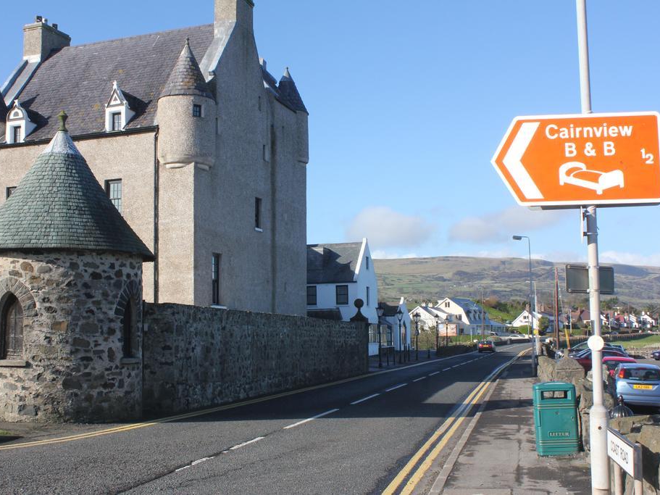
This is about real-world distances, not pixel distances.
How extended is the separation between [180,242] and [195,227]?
0.89 metres

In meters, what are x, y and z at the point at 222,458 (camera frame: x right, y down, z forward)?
(-1.84, 3.60, 12.36)

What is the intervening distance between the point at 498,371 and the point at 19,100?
29.3 metres

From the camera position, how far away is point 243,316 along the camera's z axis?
23.9m

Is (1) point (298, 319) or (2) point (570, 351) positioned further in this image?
(2) point (570, 351)

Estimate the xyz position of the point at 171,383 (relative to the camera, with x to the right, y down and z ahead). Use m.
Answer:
(-4.26, 3.64, 19.44)

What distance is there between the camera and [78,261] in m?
17.4

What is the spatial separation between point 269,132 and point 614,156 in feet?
102

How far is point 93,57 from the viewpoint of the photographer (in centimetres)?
3631

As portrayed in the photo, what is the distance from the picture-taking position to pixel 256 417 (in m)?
18.4

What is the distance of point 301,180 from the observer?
39.3m

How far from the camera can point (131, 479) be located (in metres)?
10.5

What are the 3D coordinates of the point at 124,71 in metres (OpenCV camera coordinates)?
(-9.75, -8.34, 34.22)

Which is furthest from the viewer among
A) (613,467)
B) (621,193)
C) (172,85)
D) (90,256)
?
(172,85)

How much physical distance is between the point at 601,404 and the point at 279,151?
3126 centimetres

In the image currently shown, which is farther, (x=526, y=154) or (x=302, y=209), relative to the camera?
(x=302, y=209)

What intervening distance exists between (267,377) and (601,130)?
2083 cm

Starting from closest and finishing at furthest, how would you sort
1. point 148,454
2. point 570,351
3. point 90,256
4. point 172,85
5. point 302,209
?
1. point 148,454
2. point 90,256
3. point 172,85
4. point 302,209
5. point 570,351

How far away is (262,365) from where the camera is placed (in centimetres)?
2541

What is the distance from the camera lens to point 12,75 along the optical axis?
3666cm

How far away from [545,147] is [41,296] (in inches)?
546

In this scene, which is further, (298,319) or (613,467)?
(298,319)

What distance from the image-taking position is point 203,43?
3358cm
